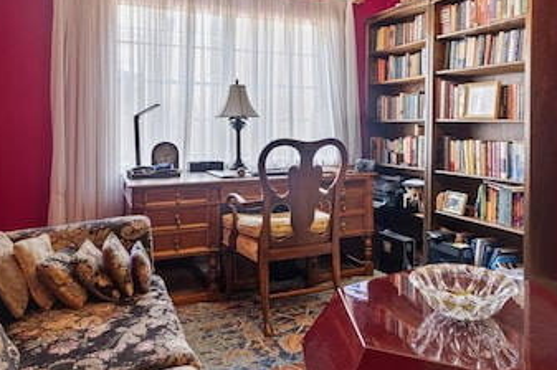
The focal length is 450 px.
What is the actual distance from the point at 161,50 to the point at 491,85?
7.89ft

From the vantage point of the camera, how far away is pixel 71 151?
10.5 feet

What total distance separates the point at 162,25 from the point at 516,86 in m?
2.56

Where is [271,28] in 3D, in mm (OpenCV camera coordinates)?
(-46, -1314, 3605)

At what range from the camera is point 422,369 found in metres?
1.29

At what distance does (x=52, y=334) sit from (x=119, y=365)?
0.36 meters

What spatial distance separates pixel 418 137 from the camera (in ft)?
12.0

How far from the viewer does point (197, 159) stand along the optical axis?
11.8 ft

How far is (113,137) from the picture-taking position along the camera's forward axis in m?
3.28

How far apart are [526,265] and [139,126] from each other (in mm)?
2766

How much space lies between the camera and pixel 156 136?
3.46m

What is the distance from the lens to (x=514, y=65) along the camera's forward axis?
2675mm

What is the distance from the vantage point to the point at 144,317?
5.99ft

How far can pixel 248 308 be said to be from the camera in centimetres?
297

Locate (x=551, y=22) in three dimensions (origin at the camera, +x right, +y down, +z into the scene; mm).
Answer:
(1687, -1001, 2501)

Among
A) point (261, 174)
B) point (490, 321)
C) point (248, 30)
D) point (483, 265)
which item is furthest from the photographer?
point (248, 30)

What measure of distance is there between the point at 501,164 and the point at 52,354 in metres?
2.64

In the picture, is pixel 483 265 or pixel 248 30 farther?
pixel 248 30

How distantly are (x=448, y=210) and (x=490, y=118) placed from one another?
0.78m

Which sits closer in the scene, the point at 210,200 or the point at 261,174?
the point at 261,174

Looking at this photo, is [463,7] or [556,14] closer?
[556,14]

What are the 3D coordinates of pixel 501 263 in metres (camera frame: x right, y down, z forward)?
(1.44, 0.49, 2.85)

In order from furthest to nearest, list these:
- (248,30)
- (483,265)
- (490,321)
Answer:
(248,30) → (483,265) → (490,321)
